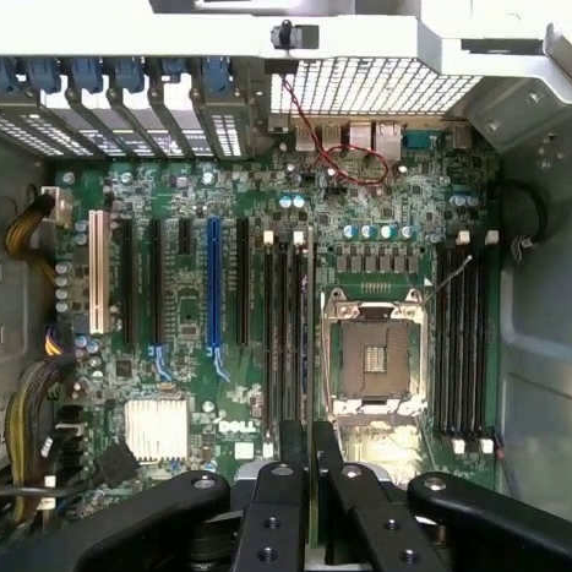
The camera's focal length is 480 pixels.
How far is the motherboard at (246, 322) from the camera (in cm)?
34.1
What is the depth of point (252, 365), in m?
0.352
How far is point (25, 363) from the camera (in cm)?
32.0
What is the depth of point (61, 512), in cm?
32.4
